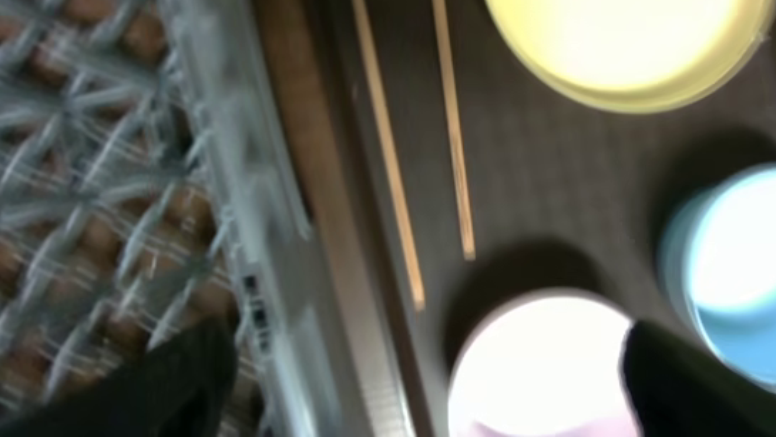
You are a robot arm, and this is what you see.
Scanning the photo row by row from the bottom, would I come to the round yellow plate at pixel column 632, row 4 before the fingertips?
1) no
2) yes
1
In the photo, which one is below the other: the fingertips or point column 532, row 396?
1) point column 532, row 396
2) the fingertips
1
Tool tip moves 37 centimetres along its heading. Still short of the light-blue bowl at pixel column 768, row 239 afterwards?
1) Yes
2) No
2
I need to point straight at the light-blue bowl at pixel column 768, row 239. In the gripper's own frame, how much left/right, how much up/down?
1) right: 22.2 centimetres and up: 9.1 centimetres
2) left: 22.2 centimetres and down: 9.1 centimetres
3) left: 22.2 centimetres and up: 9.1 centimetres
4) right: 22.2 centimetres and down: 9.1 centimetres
4
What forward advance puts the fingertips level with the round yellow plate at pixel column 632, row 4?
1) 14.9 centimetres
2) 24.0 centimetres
2
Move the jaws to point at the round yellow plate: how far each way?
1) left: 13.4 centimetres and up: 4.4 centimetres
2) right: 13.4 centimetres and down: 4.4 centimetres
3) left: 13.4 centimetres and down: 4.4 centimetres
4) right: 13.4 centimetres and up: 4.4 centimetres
4
